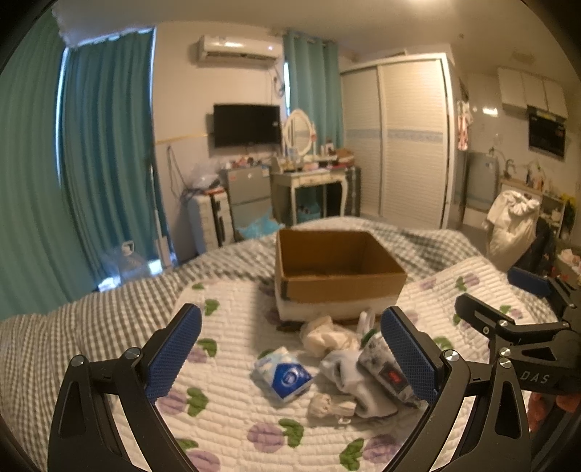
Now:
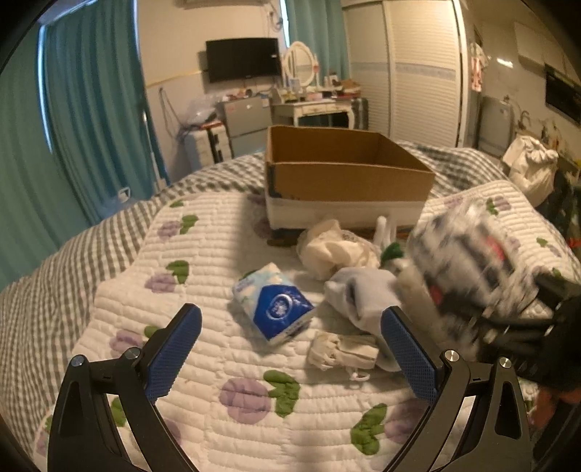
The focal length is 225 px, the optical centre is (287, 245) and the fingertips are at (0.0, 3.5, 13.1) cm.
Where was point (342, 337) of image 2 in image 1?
[332, 396]
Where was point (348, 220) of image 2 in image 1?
[339, 313]
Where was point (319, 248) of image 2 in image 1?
[316, 337]
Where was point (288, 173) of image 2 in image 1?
[296, 285]
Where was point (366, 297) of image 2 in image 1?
[347, 372]
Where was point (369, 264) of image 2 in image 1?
[351, 347]
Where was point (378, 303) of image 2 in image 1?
[355, 377]
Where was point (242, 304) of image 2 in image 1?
[263, 375]
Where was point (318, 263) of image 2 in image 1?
[315, 346]
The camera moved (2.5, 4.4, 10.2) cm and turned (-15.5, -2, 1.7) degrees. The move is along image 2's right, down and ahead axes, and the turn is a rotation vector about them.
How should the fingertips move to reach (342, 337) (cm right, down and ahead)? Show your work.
Same point in image 1: (332, 396)
Lens distortion: too large to triangulate
Estimated depth ~ 17.4 cm
Right of the camera ~ 4.6 cm
Down from the camera ~ 7.8 cm
Offset = (right, down, depth) - fingertips = (4.6, 7.8, 17.4) - (0.0, 3.5, 13.1) = (4.6, 4.3, 4.3) cm
Between the fingers? no
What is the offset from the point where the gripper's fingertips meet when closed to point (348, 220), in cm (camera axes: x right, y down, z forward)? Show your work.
Same point in image 1: (339, 313)
Lens distortion: too large to triangulate
Estimated depth ~ 27.1 cm
Right of the camera ~ 7.6 cm
Down from the camera ~ -3.0 cm
Offset = (right, down, depth) - fingertips = (7.6, -3.0, 27.1) - (0.0, 3.5, 13.1) = (7.6, -6.5, 14.0) cm
Between the fingers? no
